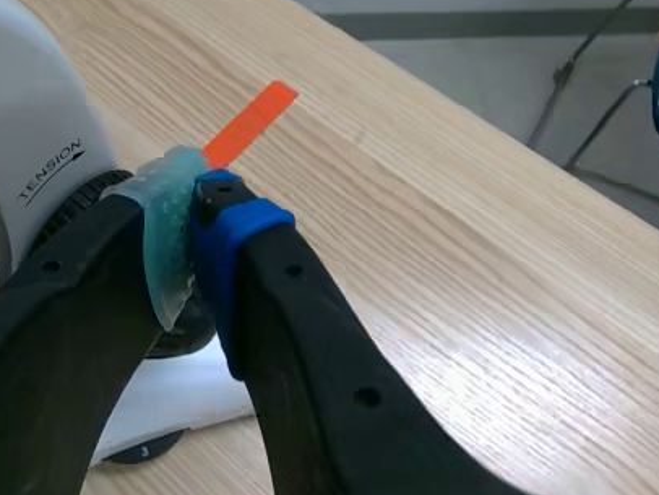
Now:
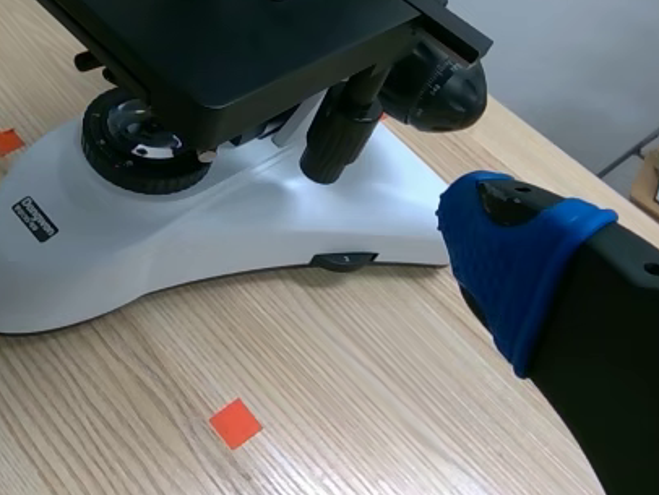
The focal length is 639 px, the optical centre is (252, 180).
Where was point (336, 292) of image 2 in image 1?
[152, 470]
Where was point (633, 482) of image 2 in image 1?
on the gripper
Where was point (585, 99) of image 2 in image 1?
out of view
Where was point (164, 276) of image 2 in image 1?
out of view
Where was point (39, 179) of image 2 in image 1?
out of view
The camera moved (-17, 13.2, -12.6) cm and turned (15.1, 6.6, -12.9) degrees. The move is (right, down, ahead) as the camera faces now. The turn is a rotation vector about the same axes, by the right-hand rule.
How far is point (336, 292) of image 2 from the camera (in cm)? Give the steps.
In image 1: (152, 470)
Lens distortion: small
Corrected for the turn = (152, 470) rotated by (-15.1, -6.6, 12.9) degrees = (-48, 673)
Parallax in x = -48 - 336 = -384 px
Pixels from centre = -48 - 252 = -300 px
Depth = (focal length · move right - pixels from centre · move ahead) / parallax = (639 · (-17) - (-300) · (-12.6)) / (-384) = (-10863 - 3780) / (-384) = -14643 / (-384) = 38.1 cm
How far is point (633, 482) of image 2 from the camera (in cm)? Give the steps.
In image 1: it moves with the camera, so can't triangulate
Estimated depth ≈ 7.6 cm
